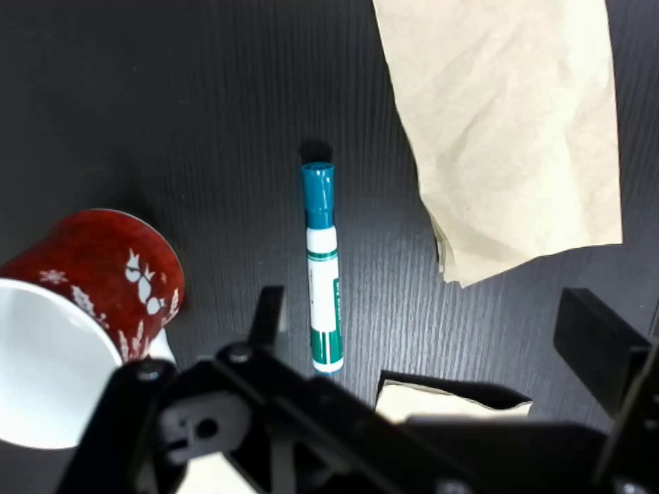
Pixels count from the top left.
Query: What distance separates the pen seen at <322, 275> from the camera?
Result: The depth is 29.1 cm.
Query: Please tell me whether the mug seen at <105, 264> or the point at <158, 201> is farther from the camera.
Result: The point at <158, 201> is the more distant one.
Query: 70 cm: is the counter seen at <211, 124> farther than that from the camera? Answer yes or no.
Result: No
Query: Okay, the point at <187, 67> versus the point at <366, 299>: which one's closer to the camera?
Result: The point at <187, 67> is the nearer one.
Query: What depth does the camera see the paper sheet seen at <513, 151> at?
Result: About 27.7 cm from the camera.
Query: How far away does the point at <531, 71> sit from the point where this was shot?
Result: Estimated at 26.0 cm.
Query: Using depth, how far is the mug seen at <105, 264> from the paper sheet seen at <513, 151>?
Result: They're about 22.2 cm apart.
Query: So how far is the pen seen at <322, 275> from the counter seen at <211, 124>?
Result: Around 10.5 cm.
